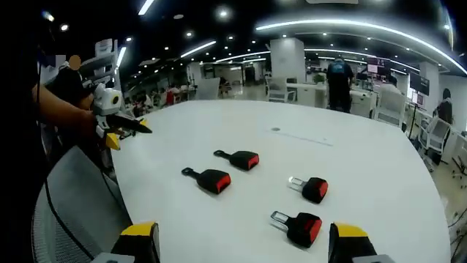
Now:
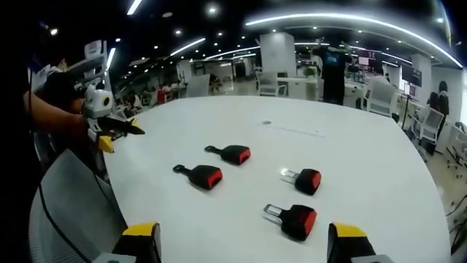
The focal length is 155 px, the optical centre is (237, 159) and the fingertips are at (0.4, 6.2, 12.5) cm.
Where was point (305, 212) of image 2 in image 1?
[311, 220]
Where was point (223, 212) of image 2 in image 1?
[230, 217]
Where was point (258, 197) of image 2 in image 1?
[265, 203]
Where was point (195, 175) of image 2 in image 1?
[204, 179]
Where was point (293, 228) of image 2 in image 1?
[298, 235]
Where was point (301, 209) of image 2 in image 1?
[307, 217]
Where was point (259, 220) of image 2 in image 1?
[265, 226]
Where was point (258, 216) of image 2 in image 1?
[264, 222]
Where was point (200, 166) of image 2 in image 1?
[209, 170]
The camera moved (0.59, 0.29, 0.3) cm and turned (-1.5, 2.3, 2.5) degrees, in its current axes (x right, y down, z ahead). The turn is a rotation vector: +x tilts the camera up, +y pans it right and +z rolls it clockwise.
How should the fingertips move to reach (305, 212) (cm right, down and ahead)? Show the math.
Same point in image 1: (311, 220)
Lens distortion: too large to triangulate
Depth ≈ 21.7 cm
Right of the camera ≈ 10.6 cm
Down from the camera ≈ 8.2 cm
Offset = (right, down, depth) - fingertips = (10.6, 8.2, 21.7) - (0.4, 6.2, 12.5) = (10.2, 2.0, 9.2) cm
If I closed now, would that point be between the fingertips? no
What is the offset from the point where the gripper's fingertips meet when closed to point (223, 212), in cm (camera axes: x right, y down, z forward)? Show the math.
Same point in image 1: (230, 217)
Lens distortion: small
Without the rotation = (230, 217) rotated by (1.5, -2.3, -2.5) degrees = (226, 213)
Shift in x = 226 - 223 = 3 px, too small to triangulate
Depth ≈ 27.3 cm
Right of the camera ≈ -2.6 cm
Down from the camera ≈ 9.6 cm
Offset = (right, down, depth) - fingertips = (-2.6, 9.6, 27.3) - (0.4, 6.2, 12.5) = (-3.0, 3.4, 14.8) cm
If I closed now, would that point be between the fingertips? no
